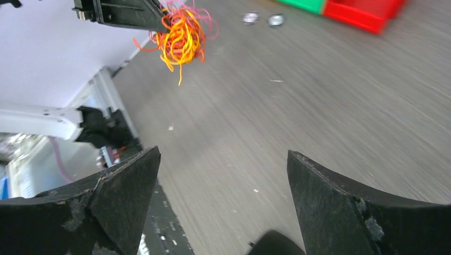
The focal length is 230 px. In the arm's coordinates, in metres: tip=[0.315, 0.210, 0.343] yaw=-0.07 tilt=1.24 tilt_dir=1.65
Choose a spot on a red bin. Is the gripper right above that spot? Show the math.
Red bin: at (367, 14)
Spot straight below the gripper: (295, 187)
Offset right in the image ≈ 0.164 m
Offset up in the image ≈ 0.299 m
Image right, in the arm's axes = (cos(yaw), sin(yaw)) = (cos(-0.07), sin(-0.07)) = (0.998, -0.070)
Image up, in the arm's axes = (-sin(yaw), cos(yaw)) = (0.070, 0.998)
Move = offset right × image right + offset up × image up = 0.164 × (0.998, -0.070) + 0.299 × (0.070, 0.998) = (0.185, 0.287) m
Goal = tip + move = (0.315, 0.210) + (0.185, 0.287) = (0.500, 0.497) m
Length of the move = √(0.185² + 0.287²) = 0.341 m
Lined up (within 0.02 m)? 0.341 ≥ 0.02, so no
